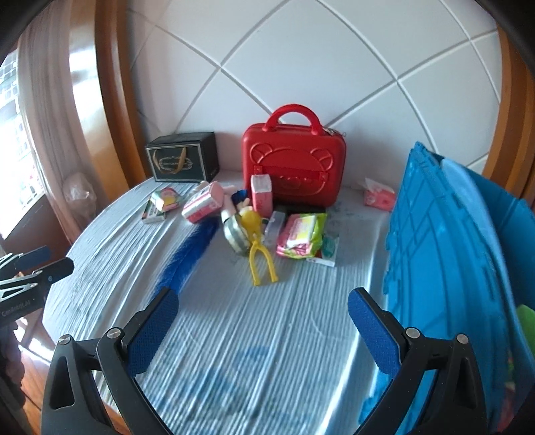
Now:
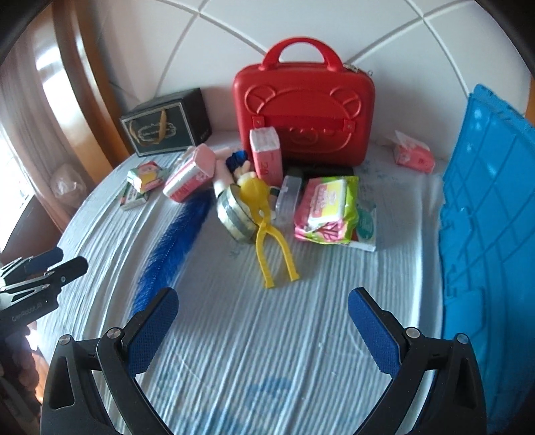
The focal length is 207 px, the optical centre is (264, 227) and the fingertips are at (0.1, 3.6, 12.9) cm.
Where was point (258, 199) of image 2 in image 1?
[253, 226]
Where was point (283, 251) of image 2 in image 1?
[268, 262]
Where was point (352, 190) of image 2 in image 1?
[319, 223]
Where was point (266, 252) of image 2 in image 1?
[256, 261]
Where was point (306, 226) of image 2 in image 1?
[285, 245]
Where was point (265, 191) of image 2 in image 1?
[259, 221]
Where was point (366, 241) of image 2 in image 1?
[328, 259]
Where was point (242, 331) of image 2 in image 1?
[235, 313]
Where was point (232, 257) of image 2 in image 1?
[231, 264]
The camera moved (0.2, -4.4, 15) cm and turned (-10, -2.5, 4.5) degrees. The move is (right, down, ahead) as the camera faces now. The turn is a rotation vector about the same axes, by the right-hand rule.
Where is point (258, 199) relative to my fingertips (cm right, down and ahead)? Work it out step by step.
Same point in image 1: (253, 226)
Lens distortion: small
Without the rotation = (253, 226) rotated by (10, 2.5, -4.5) degrees = (260, 190)
Shift in y = 190 - 199 = -9 px, too small to triangulate
Depth by eye ~ 34.8 cm
Right of the camera = (x - centre x) * depth / focal length = (258 - 264) * 34.8 / 207 = -1.0 cm
Down from the camera = (y - centre y) * depth / focal length = (199 - 227) * 34.8 / 207 = -4.7 cm
Offset = (right, down, depth) - fingertips = (-1.0, -4.7, 34.8) - (0.1, 3.6, 12.9) = (-1.1, -8.3, 21.9) cm
Between the fingers? no
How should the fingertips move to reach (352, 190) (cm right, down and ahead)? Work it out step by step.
Same point in image 1: (319, 223)
Lens distortion: too large to triangulate
Depth by eye ~ 32.6 cm
Right of the camera ~ 14.9 cm
Down from the camera ~ -6.3 cm
Offset = (right, down, depth) - fingertips = (14.9, -6.3, 32.6) - (0.1, 3.6, 12.9) = (14.8, -9.9, 19.7) cm
Between the fingers? no
